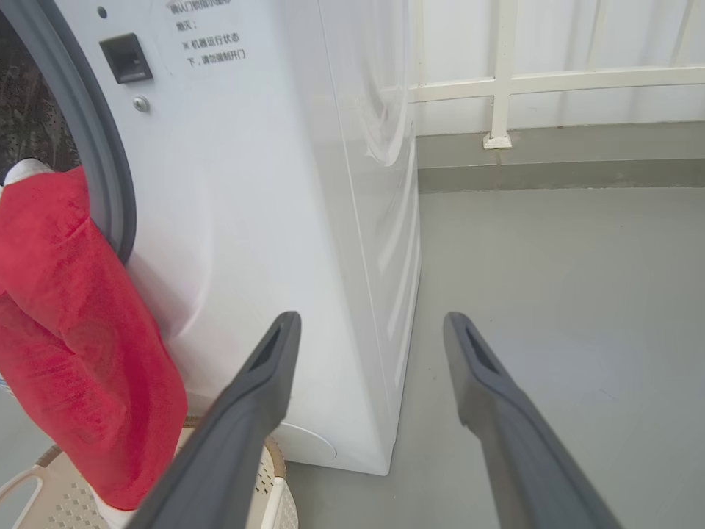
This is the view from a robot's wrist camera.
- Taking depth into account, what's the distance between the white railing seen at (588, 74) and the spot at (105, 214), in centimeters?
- about 97.6 cm
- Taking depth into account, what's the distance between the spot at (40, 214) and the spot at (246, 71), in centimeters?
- about 21.7 cm
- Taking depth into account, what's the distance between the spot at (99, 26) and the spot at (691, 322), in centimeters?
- about 75.3 cm
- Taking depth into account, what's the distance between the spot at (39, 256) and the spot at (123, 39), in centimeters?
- about 16.4 cm
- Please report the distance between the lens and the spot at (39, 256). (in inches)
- about 9.7 in
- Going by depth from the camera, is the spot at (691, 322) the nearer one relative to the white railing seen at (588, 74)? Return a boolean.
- true
